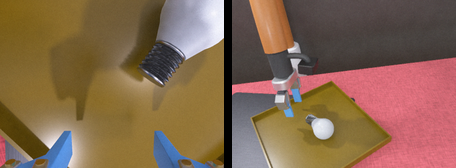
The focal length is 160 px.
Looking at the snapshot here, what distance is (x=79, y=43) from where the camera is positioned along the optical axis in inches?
5.36

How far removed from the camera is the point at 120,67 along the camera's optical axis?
14.4 centimetres

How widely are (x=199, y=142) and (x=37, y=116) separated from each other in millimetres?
161

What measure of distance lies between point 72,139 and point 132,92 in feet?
0.233

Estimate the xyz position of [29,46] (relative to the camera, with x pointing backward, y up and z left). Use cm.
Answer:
(-13.1, 3.1, 6.8)

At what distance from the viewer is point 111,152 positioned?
0.505ft

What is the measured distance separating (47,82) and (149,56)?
87mm

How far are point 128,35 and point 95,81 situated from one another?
5.0 cm

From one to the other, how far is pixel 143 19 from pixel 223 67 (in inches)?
3.61

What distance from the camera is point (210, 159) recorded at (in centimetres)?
17.0

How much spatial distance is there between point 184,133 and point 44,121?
0.136 metres

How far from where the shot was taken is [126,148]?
155mm

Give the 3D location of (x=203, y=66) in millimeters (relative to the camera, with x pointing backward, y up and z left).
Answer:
(-154, 16, -88)

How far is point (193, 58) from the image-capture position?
15.2cm

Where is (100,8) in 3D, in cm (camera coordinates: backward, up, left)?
(-13.5, 6.3, 1.0)

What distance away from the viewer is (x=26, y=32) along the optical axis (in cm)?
13.0

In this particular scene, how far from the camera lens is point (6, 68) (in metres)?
0.131

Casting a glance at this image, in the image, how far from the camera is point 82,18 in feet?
0.439
